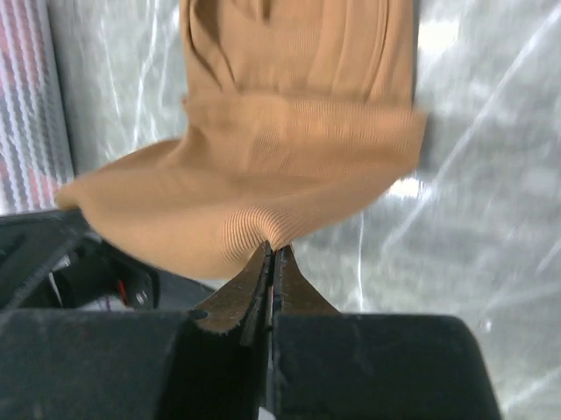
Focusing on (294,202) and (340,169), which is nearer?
(294,202)

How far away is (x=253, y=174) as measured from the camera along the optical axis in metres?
0.256

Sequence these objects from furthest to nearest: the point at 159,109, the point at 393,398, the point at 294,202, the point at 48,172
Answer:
the point at 48,172 > the point at 159,109 > the point at 294,202 > the point at 393,398

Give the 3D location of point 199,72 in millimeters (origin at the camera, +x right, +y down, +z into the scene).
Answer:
(-73, -113, 284)

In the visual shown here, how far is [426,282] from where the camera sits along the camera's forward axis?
9.56 inches

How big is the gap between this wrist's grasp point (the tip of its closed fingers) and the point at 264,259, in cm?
3.0

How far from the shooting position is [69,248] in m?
0.212

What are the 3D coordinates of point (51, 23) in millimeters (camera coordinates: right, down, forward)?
(-278, -218, 401)

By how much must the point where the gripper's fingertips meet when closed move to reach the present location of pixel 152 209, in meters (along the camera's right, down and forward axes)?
(-0.072, -0.018, 0.049)

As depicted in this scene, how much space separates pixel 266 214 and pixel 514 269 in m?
0.166

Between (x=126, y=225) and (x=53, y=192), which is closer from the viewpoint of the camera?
(x=126, y=225)

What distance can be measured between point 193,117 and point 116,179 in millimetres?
102

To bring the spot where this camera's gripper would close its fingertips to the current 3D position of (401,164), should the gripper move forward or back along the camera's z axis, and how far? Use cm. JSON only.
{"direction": "forward", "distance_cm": 6.8}

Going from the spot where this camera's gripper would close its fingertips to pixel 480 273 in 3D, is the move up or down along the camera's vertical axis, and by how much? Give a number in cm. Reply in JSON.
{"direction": "down", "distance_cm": 2.4}

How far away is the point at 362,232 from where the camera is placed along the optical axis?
0.850ft

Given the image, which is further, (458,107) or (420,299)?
(420,299)

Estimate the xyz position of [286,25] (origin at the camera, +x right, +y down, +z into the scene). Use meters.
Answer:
(-0.001, -0.129, 0.241)

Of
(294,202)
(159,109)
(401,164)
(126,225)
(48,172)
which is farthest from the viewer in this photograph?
(48,172)

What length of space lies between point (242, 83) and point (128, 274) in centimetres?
30.8

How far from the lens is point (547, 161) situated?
0.614 feet

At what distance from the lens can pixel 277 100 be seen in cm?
24.8

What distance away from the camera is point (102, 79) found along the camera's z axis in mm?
378

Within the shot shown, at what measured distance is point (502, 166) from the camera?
0.199m

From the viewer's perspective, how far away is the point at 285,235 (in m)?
0.141

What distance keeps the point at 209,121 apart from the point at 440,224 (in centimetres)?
19.5

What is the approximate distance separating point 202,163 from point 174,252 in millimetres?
112

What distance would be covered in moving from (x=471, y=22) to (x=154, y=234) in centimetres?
20.8
